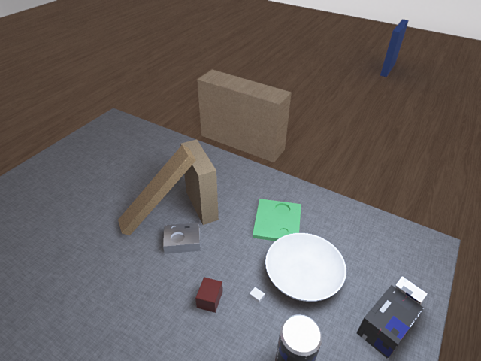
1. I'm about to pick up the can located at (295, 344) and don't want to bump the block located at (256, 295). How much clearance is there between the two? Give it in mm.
Approximately 98 mm.
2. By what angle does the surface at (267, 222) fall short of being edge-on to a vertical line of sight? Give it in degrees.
Approximately 90°.
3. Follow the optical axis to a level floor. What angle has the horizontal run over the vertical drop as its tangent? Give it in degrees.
Approximately 48°.
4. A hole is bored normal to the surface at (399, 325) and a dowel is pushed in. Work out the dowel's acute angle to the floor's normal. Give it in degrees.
Approximately 0°.
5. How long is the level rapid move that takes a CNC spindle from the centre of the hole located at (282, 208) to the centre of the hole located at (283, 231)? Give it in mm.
Approximately 74 mm.
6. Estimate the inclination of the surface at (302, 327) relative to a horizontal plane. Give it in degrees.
Approximately 0°.
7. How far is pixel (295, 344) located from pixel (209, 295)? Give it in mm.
Approximately 212 mm.
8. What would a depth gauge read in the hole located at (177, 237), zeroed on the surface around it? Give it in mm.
Approximately 7 mm.
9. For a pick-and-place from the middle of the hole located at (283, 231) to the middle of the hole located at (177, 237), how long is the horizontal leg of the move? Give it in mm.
Approximately 250 mm.
